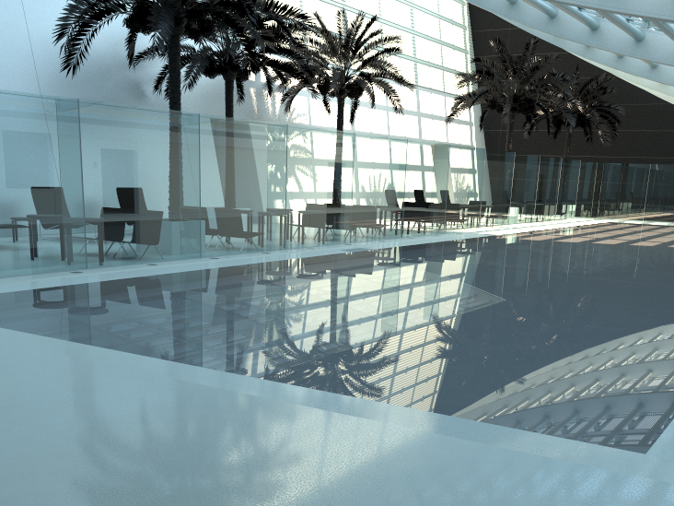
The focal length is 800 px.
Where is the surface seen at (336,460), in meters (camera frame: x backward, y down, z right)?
(-4.66, 1.22, 0.00)

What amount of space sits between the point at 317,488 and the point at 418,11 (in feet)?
125

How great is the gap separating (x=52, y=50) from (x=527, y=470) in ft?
64.1

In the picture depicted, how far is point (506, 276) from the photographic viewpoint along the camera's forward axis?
14.9m

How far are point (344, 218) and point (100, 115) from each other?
7.97 metres

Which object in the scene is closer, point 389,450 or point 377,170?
point 389,450

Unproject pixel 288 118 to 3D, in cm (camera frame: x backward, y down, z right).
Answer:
(-2964, -461, -170)

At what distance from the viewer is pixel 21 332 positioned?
27.4ft

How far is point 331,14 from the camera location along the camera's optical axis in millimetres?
33125

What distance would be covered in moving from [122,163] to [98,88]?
910 centimetres

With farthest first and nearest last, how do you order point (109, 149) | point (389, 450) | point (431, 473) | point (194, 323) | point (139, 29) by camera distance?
point (139, 29) > point (109, 149) > point (194, 323) > point (389, 450) > point (431, 473)

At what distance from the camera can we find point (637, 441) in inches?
212

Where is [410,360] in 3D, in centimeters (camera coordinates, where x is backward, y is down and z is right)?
(-765, 102, 70)

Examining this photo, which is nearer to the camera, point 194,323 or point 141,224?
point 194,323

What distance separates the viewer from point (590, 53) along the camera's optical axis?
2381cm

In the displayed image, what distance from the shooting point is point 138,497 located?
13.1 ft

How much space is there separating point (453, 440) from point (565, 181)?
3220 cm

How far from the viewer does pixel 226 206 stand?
16438mm

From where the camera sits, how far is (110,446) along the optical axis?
15.6ft

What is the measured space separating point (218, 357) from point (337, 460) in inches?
121

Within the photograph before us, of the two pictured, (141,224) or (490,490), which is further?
(141,224)

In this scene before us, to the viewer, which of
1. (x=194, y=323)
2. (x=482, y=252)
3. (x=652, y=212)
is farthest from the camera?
(x=652, y=212)

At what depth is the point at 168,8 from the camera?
15.2 metres
